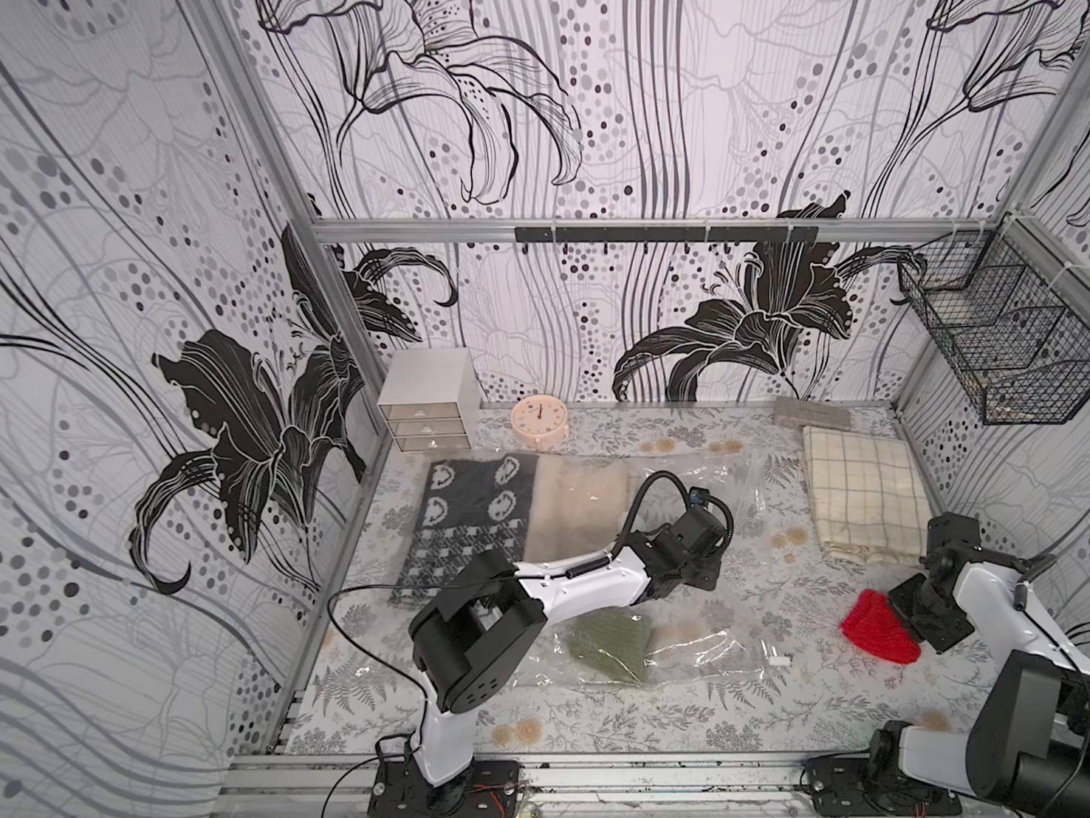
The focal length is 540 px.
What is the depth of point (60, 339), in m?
0.529
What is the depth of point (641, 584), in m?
0.624
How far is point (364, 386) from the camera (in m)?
1.178
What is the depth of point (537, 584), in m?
0.520
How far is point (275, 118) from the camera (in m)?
0.806
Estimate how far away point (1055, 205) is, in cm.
84.3
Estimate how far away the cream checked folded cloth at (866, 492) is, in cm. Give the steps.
Edges: (810, 500), (923, 485)
Actual span ≈ 22.7 cm
Apparent span = √((923 − 810)² + (500 − 485)²) = 114 px
Depth = focal length × actual span / apparent span = 540 × 22.7 / 114 = 107.5 cm
